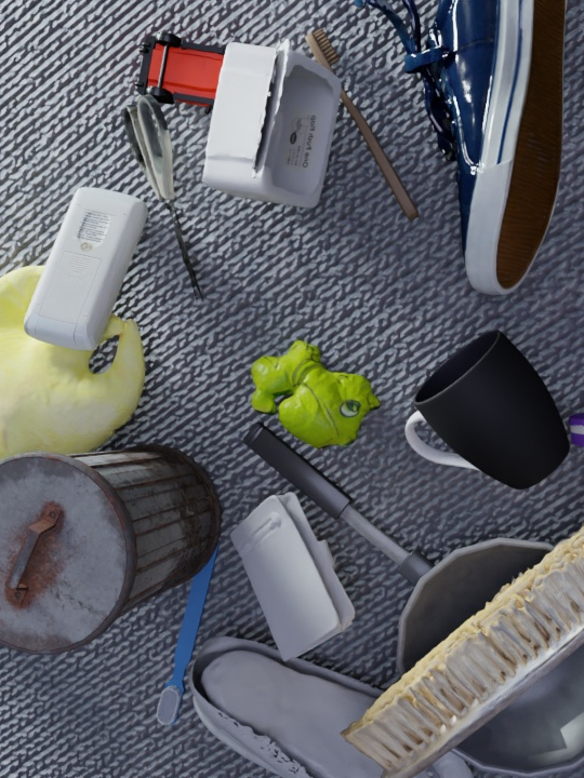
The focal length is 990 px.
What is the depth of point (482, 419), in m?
0.70
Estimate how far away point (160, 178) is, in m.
0.77
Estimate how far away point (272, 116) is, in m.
0.66
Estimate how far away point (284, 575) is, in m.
0.76
